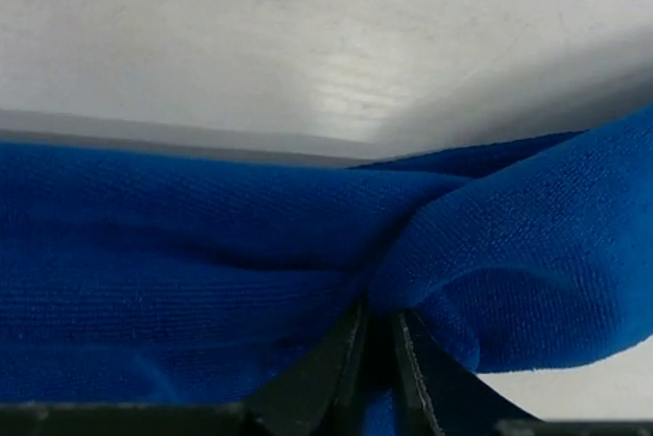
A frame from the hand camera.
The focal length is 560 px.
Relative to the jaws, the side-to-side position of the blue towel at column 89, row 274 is 6.2 centimeters left.
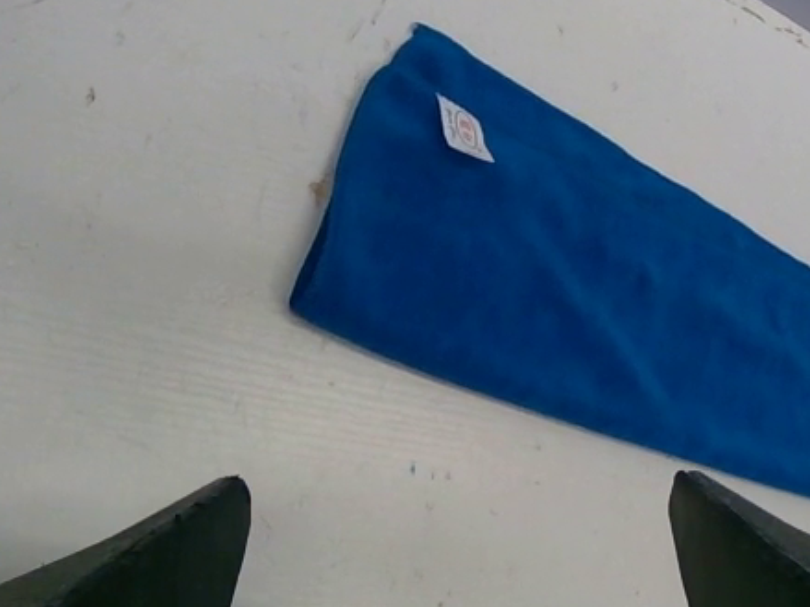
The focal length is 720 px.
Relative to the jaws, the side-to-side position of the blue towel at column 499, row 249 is 0.9 centimeters right.
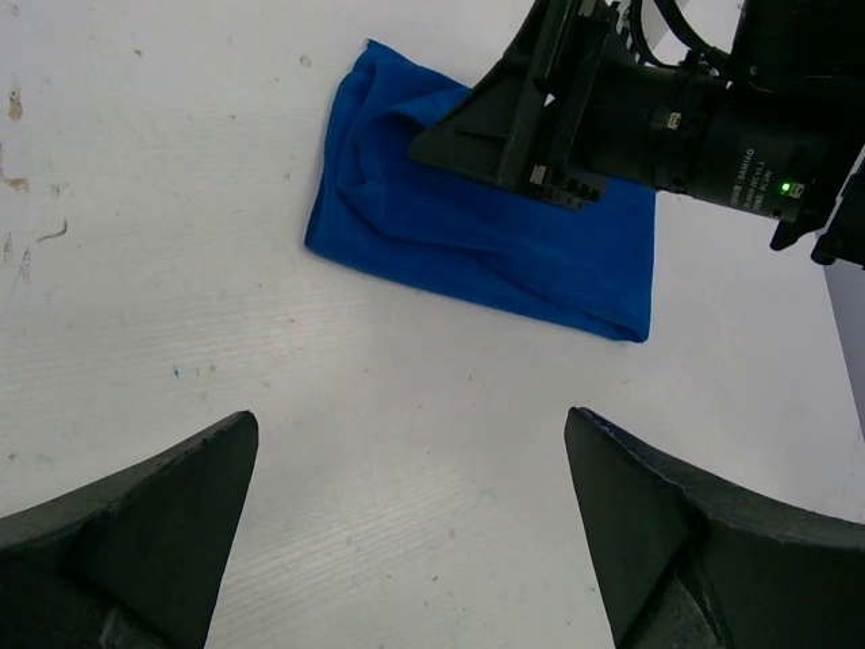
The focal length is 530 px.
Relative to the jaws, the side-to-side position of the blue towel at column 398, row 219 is 1.8 centimeters left.
